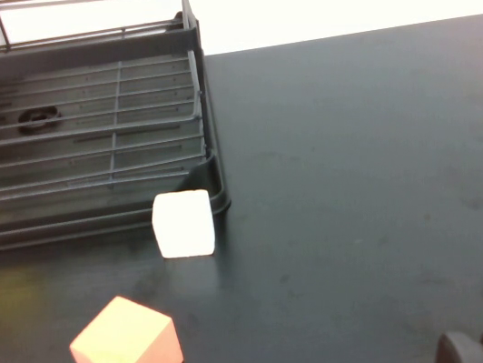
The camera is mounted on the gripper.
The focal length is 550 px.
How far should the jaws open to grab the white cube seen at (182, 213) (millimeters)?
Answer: 39 millimeters
